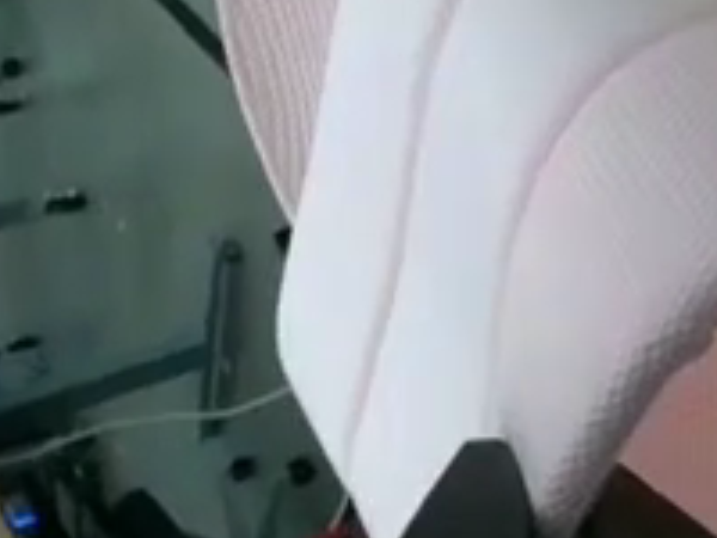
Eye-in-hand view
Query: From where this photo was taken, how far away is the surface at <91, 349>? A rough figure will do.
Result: About 3.85 meters.
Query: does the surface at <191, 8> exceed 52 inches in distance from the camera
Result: Yes.
